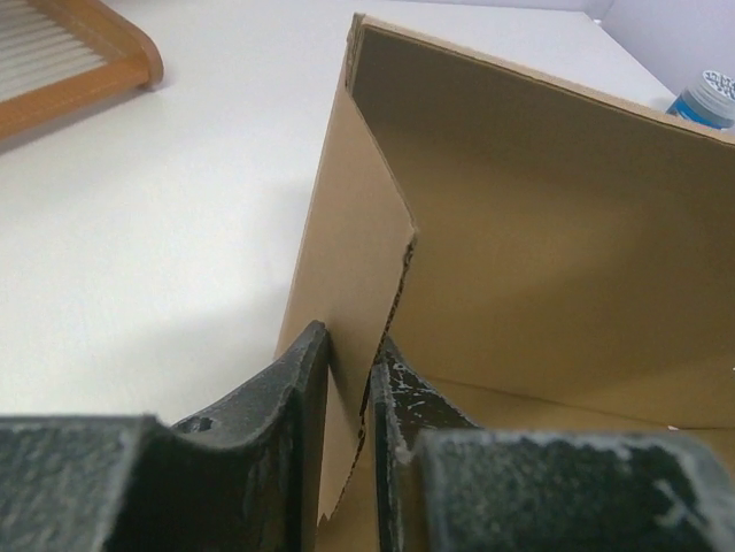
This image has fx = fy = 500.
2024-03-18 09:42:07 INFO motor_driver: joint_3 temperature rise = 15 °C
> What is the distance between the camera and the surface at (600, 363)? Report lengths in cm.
approximately 27.0 centimetres
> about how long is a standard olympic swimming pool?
50 meters
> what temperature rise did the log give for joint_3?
the log gave a temperature rise of 15 °C for joint_3.
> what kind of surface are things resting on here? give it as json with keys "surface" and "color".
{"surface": "plain, smooth tabletop-like surface", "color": "white"}
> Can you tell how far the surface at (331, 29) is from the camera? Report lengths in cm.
approximately 50.2 centimetres
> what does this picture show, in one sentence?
it shows a dark gripper with its jaws around the edge of a cardboard box on a white surface.
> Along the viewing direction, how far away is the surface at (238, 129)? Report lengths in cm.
approximately 37.7 centimetres
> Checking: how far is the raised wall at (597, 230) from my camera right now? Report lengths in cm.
approximately 21.2 centimetres
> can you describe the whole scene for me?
a dark gripper is reaching down to an open brown cardboard box, with its fingers on either side of one of the box's cardboard edges. the box is on a plain white surface. behind it there's a wooden-framed object at the upper left and a small container with a blue and white look at the upper right.
